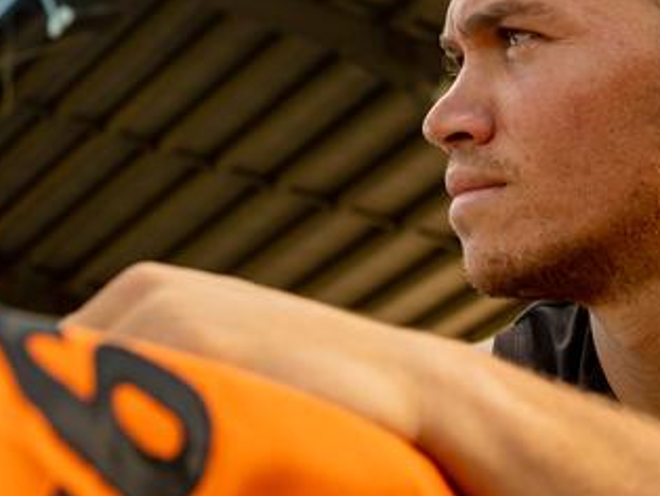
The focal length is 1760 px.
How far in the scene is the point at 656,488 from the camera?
0.91 m

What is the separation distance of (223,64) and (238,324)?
9.60 metres

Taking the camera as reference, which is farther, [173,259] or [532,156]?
[173,259]

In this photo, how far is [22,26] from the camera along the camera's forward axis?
10.6 m

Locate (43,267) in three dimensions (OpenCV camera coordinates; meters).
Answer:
(-2.10, 0.15, 12.88)

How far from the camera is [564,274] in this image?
181 centimetres

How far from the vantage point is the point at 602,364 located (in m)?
2.10

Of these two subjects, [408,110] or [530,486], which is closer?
[530,486]

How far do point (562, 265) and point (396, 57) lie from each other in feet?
27.0

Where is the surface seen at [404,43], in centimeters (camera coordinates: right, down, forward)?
(43, -117, 1000)

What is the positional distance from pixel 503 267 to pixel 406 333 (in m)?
0.83

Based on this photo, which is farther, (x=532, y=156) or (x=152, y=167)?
(x=152, y=167)

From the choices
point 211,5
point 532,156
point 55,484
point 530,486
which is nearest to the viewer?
point 55,484

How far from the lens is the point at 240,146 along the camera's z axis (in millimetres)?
10989

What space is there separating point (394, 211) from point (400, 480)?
34.3 ft

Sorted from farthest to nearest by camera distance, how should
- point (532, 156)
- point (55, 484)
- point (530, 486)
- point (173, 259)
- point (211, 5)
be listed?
point (173, 259)
point (211, 5)
point (532, 156)
point (530, 486)
point (55, 484)

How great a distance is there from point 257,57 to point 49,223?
2.60 metres

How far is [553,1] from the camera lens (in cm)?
189

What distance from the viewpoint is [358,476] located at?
777 mm

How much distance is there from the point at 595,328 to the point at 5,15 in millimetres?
8975

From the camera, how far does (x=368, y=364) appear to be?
0.89m

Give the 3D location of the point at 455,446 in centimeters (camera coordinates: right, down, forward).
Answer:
(6, 10, 89)

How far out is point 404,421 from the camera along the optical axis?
874 millimetres
